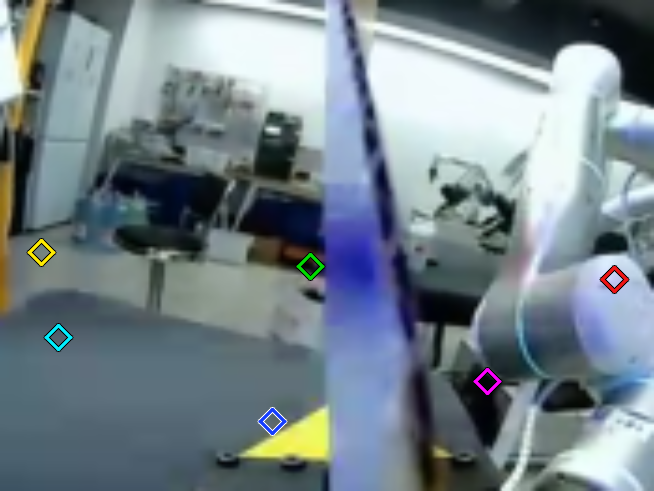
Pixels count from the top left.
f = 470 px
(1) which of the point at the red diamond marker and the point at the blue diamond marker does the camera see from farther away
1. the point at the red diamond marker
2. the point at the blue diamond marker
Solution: 2
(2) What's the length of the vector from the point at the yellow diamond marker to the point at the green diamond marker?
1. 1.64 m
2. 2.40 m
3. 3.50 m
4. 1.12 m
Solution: 2
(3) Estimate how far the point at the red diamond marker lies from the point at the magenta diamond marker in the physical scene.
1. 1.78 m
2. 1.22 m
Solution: 1
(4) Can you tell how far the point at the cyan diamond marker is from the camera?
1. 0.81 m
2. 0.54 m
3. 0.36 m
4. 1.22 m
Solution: 2
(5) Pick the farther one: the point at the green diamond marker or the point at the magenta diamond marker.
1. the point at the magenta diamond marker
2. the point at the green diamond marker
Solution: 2
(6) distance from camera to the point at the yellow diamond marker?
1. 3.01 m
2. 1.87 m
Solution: 1
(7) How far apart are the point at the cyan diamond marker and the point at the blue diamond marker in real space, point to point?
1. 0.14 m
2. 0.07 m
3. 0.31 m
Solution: 3
